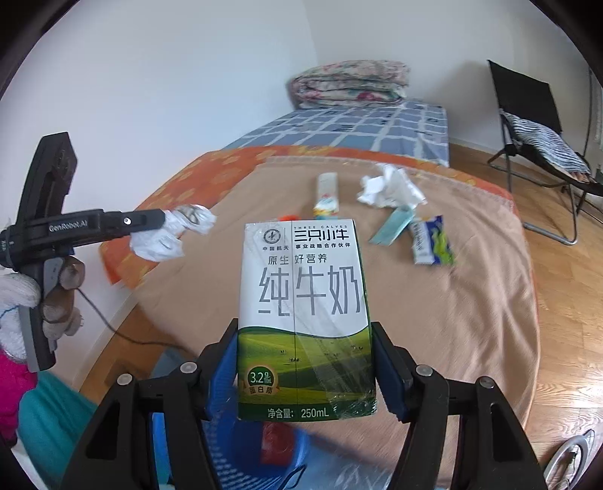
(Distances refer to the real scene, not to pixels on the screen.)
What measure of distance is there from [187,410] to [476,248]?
1.324 feet

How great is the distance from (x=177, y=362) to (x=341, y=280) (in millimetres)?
705

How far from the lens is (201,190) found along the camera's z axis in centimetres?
63.6

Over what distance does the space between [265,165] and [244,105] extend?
2.491 ft

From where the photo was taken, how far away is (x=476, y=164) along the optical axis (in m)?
1.114

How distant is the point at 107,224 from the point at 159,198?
28.04 inches

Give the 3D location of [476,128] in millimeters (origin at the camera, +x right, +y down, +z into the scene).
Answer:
(1285, -997, 1152)

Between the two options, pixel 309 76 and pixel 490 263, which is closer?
pixel 490 263

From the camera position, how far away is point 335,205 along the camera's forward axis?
40.8cm

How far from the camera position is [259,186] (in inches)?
20.79

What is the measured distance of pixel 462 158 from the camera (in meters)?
1.187

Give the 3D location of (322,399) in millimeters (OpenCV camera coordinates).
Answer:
(8, 60, 88)

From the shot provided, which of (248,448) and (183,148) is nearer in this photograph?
(248,448)

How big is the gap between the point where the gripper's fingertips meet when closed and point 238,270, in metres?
0.253

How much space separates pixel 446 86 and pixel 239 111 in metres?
1.447

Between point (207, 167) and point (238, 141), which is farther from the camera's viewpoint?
point (238, 141)

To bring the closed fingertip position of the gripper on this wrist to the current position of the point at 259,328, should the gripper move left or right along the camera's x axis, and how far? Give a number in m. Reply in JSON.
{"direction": "left", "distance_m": 0.022}

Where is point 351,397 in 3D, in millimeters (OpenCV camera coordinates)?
(21, 60, 88)

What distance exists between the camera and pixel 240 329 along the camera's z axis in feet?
0.337

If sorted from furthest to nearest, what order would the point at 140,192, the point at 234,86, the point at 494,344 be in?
the point at 234,86 > the point at 140,192 > the point at 494,344

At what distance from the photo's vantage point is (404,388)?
0.068 metres

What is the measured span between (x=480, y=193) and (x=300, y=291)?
497 millimetres

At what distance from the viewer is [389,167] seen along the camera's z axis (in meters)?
0.378

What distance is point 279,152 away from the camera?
2.311 feet

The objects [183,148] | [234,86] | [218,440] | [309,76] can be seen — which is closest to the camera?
[218,440]

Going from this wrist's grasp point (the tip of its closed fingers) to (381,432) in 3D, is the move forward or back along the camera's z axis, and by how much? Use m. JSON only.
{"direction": "forward", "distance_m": 0.054}

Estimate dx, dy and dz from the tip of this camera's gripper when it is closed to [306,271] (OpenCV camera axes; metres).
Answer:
(0.000, -0.032, -0.015)
